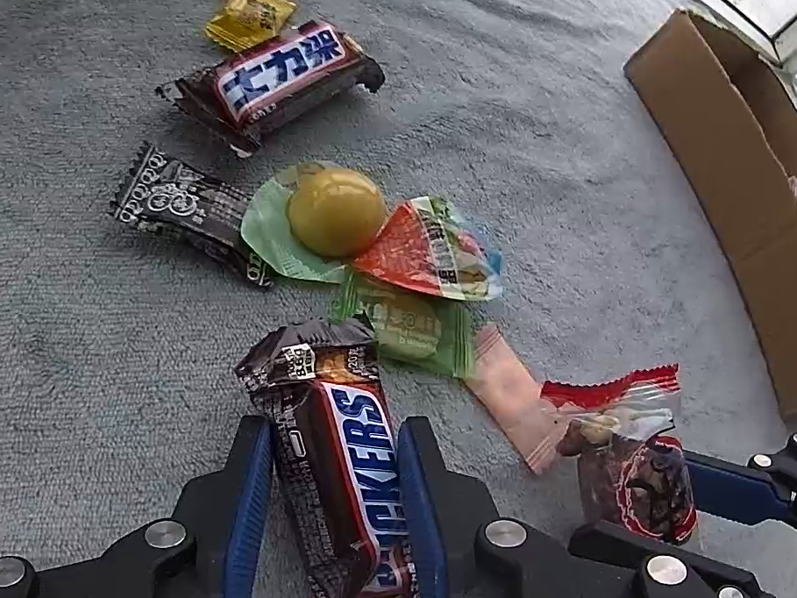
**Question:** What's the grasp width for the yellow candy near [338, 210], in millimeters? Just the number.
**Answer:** 28

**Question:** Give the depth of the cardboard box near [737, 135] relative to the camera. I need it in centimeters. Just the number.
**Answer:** 23

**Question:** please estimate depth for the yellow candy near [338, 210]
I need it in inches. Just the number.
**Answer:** 6

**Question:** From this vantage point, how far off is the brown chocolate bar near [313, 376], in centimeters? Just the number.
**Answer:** 12

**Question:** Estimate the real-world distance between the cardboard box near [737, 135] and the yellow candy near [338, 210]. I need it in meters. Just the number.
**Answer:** 0.25

